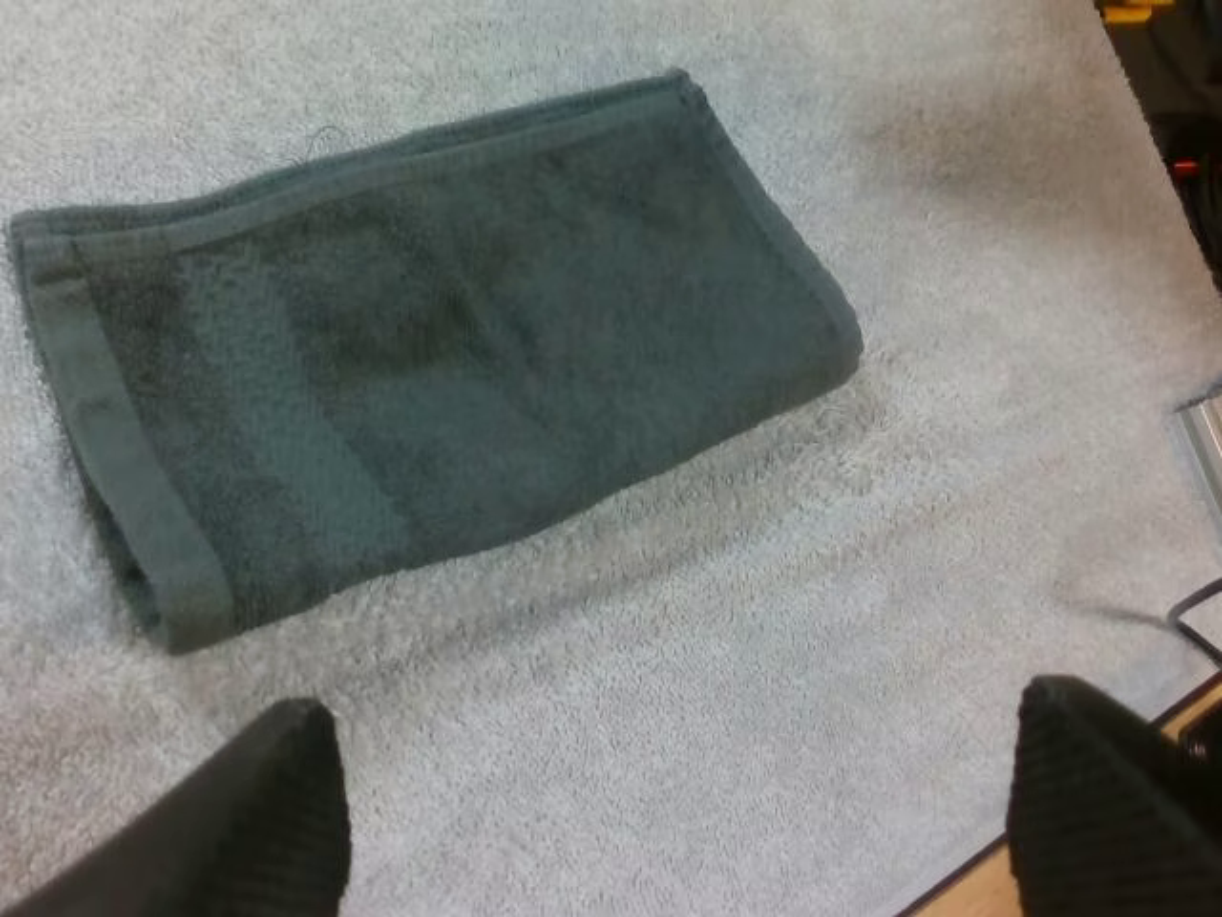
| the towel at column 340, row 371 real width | 0.146 m |
